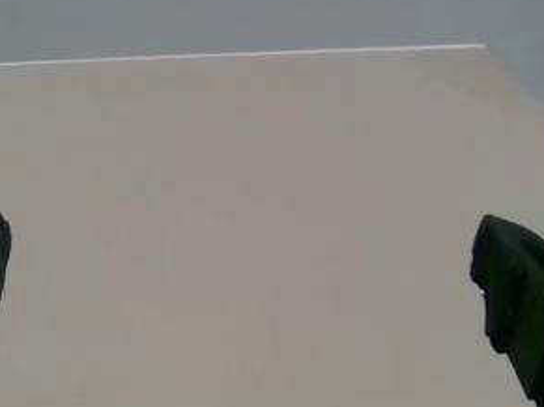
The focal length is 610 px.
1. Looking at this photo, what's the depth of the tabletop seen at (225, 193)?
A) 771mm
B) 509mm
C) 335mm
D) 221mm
B) 509mm
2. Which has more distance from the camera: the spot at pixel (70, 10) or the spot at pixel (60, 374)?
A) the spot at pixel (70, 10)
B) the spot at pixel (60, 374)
A) the spot at pixel (70, 10)
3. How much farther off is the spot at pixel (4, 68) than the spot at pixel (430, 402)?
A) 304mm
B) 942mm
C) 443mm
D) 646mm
A) 304mm
